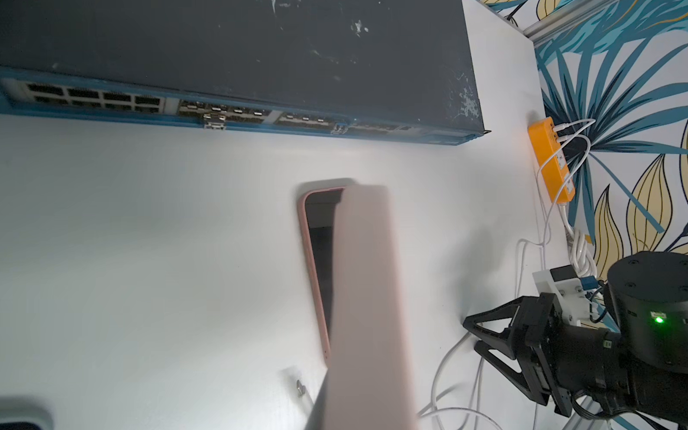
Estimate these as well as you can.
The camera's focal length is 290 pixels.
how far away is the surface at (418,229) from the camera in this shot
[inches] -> 13.1 in
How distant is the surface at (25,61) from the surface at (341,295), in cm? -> 17.6 cm
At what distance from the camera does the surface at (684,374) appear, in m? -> 0.207 m
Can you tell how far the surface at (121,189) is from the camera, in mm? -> 186 mm
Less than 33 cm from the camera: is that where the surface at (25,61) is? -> Yes
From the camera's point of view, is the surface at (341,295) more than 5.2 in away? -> No
